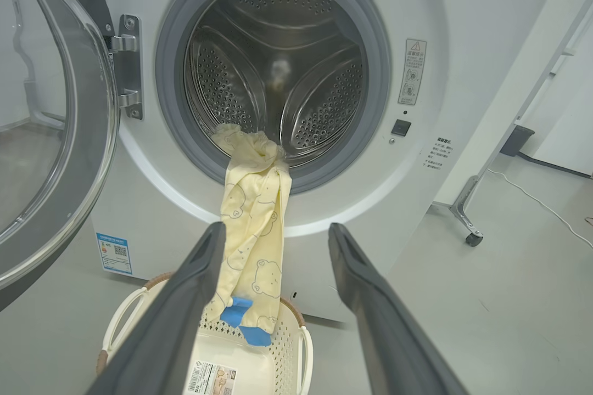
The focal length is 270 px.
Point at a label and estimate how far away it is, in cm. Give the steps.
Position in the image: (415, 45)
Endpoints: (408, 104), (417, 40)
Size in the image = sqrt((417 - 408)^2 + (104 - 40)^2) = 65 px
True size ≈ 8.2 cm
Distance from the camera = focal length * true size / size in the image = 270 * 8.2 / 65 = 34.1 cm
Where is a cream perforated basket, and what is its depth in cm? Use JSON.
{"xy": [274, 368], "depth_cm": 49.9}
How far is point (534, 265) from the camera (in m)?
1.05
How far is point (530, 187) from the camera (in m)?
1.84
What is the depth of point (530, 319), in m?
0.81
